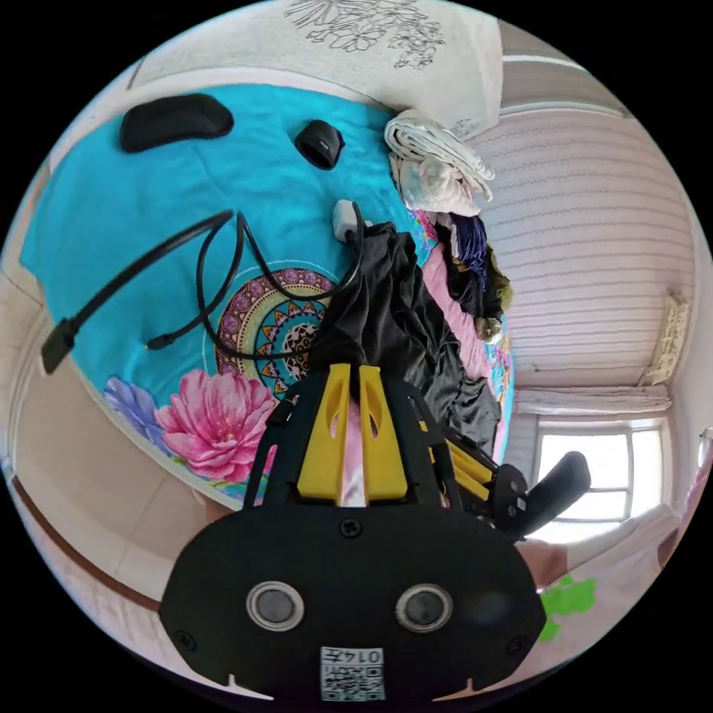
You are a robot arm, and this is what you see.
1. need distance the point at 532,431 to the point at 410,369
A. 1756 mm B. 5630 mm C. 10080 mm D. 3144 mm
D.
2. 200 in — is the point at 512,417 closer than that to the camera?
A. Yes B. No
A.
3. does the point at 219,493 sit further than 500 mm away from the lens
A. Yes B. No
B.
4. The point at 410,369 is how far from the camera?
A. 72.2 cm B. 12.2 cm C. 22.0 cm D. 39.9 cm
D.
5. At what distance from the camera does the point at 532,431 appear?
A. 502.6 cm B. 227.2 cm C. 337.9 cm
B.
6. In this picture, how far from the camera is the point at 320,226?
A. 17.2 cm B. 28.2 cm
B.
